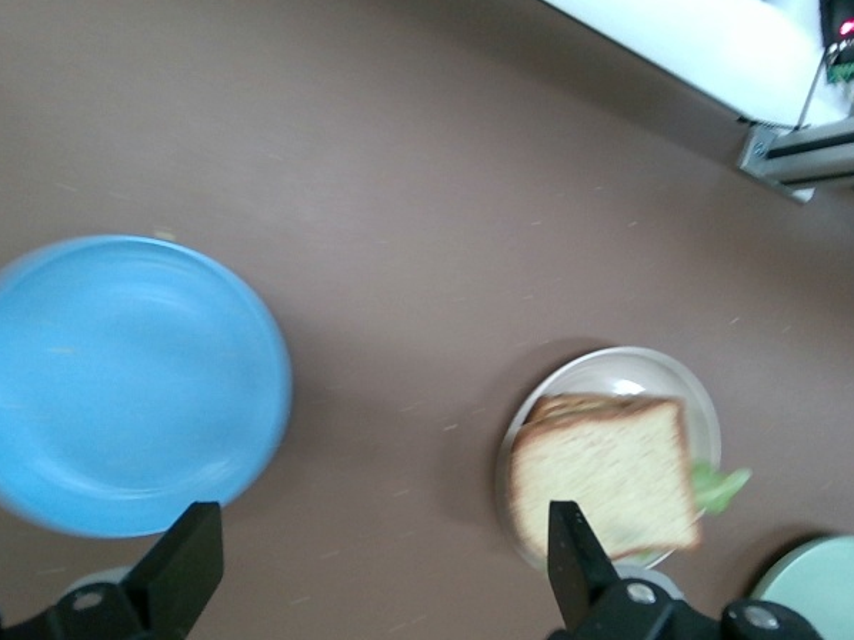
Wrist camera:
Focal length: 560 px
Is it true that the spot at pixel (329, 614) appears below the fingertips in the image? Yes.
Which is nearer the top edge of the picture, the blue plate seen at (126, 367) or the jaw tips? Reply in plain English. The blue plate seen at (126, 367) is nearer the top of the picture than the jaw tips.
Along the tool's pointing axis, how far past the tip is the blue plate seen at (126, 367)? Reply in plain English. The axial distance from the jaws to the blue plate seen at (126, 367) is 20.8 cm.
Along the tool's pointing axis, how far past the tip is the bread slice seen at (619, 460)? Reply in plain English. The axial distance from the jaws to the bread slice seen at (619, 460) is 27.1 cm.
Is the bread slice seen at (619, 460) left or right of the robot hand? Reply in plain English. The bread slice seen at (619, 460) lies to the gripper's right.
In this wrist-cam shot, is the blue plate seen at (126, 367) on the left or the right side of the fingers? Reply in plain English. To line up with the blue plate seen at (126, 367), the gripper must shift left.
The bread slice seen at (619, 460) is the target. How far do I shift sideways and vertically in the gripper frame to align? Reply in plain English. The in-plane displacement from the gripper axis to the bread slice seen at (619, 460) amounts to 16.8 cm to the right and 8.8 cm down.
